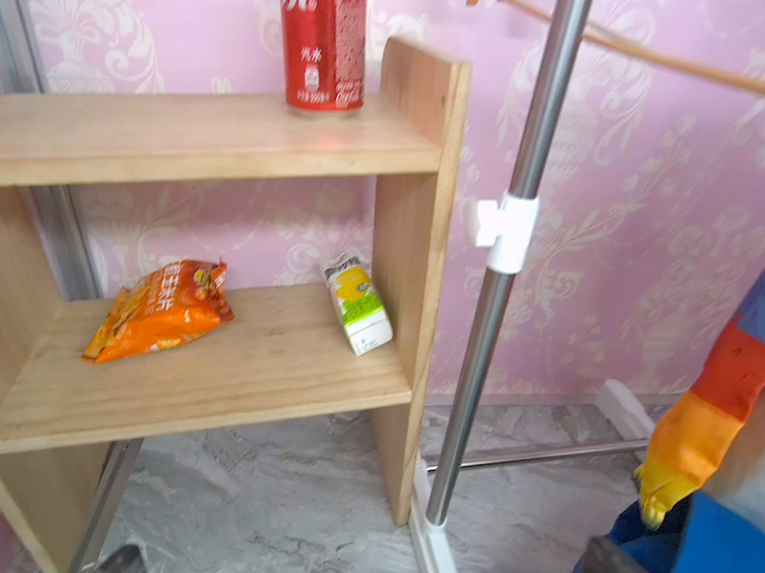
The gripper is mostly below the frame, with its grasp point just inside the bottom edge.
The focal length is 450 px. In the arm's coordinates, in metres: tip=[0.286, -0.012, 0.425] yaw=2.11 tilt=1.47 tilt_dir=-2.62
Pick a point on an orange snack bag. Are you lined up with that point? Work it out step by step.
Orange snack bag: pixel (172, 308)
Spot straight below the gripper: below the picture
Offset right in the picture ≈ -0.171 m
Offset up in the picture ≈ 0.317 m
Picture right, in the arm's axes = (cos(yaw), sin(yaw)) = (cos(2.11), sin(2.11)) = (-0.513, 0.858)
Picture up, in the arm's axes = (-sin(yaw), cos(yaw)) = (-0.858, -0.513)
Move = offset right × picture right + offset up × picture up = -0.171 × (-0.513, 0.858) + 0.317 × (-0.858, -0.513) = (-0.184, -0.309) m
Target = tip + move = (0.286, -0.012) + (-0.184, -0.309) = (0.102, -0.321) m
Distance to move = √((-0.184)² + (-0.309)²) = 0.360 m
Lined up (within 0.02 m)? 0.360 ≥ 0.02, so no
